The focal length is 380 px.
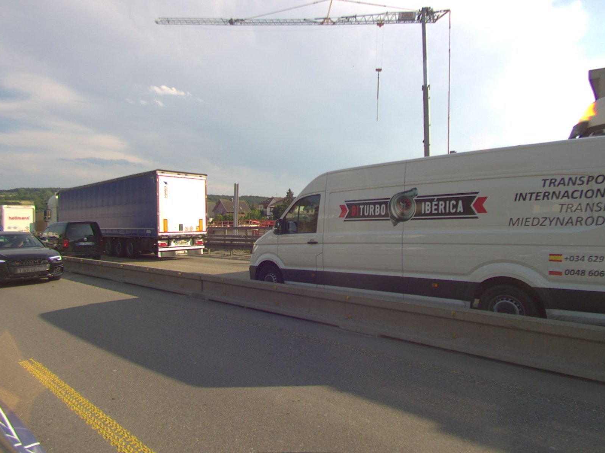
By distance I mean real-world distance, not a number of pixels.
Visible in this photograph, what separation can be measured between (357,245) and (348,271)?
48 centimetres

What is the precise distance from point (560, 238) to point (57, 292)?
10.1 meters

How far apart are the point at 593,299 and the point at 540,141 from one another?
1.97 m

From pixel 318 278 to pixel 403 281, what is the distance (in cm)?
168

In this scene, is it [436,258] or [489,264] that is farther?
[436,258]

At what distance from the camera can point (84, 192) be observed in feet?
72.3

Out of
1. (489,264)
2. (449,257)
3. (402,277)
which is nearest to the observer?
(489,264)

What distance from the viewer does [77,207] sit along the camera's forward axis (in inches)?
900

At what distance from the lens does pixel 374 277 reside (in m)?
6.19

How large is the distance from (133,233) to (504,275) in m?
16.9

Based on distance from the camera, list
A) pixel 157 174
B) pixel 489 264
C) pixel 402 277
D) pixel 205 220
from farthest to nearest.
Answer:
pixel 205 220, pixel 157 174, pixel 402 277, pixel 489 264

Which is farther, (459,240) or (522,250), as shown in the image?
(459,240)

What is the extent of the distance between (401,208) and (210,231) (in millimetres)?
13547

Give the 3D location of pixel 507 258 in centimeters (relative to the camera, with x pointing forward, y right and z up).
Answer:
(487, 264, -39)

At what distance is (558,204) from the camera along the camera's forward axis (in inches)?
180

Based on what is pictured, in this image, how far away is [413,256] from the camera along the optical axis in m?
5.73

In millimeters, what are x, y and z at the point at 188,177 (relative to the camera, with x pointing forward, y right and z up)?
(17308, -5263, 2185)

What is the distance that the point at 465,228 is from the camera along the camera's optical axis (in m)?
5.26

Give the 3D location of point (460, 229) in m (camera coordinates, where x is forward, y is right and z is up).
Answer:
(5.31, 2.22, -0.04)

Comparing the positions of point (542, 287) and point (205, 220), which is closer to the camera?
point (542, 287)

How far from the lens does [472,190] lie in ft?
17.2

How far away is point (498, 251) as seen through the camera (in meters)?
4.94

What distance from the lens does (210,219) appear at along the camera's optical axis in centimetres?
1812
